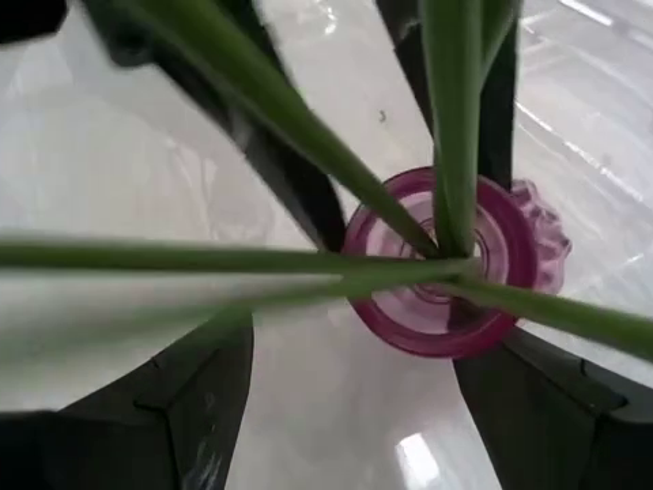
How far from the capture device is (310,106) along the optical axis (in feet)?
0.958

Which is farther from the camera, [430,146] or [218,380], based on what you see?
[430,146]

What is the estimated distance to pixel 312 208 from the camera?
109 millimetres

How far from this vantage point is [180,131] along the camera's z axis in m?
0.274

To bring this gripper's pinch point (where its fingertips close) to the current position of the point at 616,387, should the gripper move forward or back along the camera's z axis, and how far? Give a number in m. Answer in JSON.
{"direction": "back", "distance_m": 0.043}

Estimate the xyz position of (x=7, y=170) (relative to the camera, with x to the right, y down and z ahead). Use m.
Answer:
(-0.188, -0.044, 0.252)

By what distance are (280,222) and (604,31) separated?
0.316 metres

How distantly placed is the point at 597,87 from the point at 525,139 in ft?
0.280

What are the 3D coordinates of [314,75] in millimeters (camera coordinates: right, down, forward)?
(-9, -121, 315)

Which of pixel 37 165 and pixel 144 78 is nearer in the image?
pixel 37 165

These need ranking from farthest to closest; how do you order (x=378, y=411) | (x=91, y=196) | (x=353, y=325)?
1. (x=91, y=196)
2. (x=353, y=325)
3. (x=378, y=411)

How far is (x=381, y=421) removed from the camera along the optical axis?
0.165 m

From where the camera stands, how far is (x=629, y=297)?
19.9 cm

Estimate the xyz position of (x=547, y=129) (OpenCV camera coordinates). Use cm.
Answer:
(13.6, -7.1, 27.4)

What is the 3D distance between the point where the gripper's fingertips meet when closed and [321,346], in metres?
0.078

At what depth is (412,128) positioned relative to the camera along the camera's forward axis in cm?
27.6

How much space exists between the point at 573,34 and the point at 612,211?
0.195 metres

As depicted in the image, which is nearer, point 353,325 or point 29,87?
point 353,325

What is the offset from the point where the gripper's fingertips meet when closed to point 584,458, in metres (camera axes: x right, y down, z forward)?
(0.029, 0.010, -0.048)

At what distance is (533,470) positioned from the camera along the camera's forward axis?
7.3cm

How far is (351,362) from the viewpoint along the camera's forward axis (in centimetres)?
17.9

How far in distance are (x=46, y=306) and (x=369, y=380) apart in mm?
153

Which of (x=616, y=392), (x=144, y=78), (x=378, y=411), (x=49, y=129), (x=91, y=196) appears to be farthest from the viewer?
(x=144, y=78)

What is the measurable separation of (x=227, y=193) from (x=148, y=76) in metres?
0.140

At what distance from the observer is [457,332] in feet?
0.313

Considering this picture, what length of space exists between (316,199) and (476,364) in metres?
0.052

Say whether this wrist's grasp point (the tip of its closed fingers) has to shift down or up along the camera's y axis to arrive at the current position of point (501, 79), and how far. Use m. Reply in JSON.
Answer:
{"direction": "up", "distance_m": 0.061}
